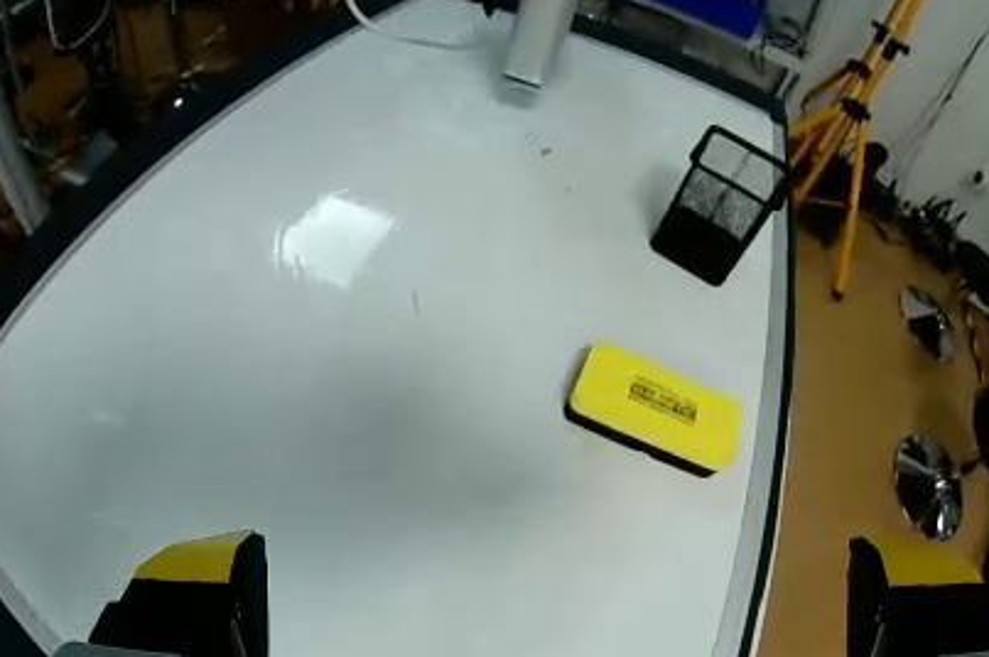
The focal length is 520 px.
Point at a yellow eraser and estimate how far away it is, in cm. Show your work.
Position in the image: (629, 400)
Edge pixels: (641, 450), (674, 376)
Apparent size = sqrt((674 - 641)**2 + (450 - 376)**2) = 81 px
Real size ~ 5.2 cm
Distance from the camera = focal length * real size / apparent size = 520 * 5.2 / 81 = 33.4 cm
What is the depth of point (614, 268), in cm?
40.9
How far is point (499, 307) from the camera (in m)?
0.361
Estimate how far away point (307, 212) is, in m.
0.374
